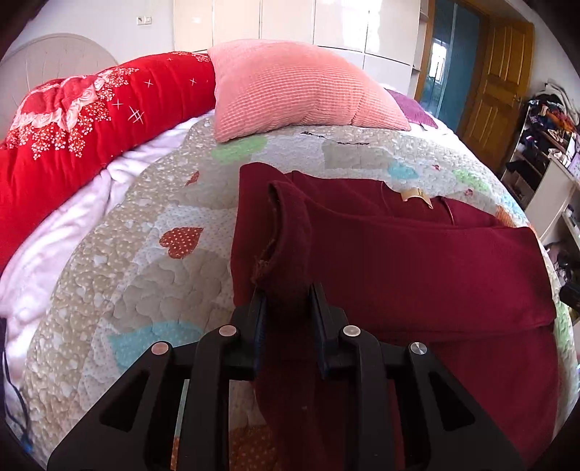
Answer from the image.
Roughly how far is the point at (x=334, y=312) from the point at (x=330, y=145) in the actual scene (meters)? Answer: 0.303 m
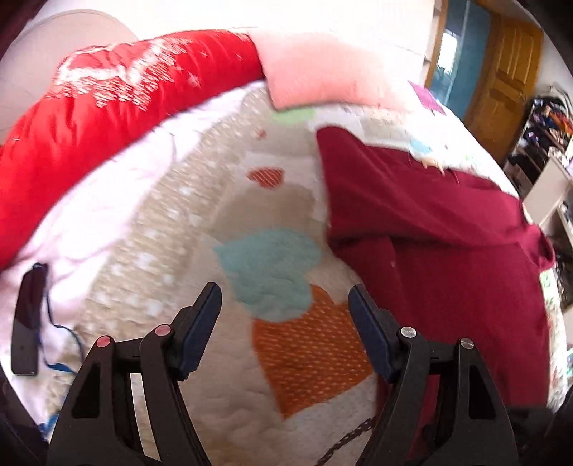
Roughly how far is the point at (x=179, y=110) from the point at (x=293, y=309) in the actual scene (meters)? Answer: 0.445 m
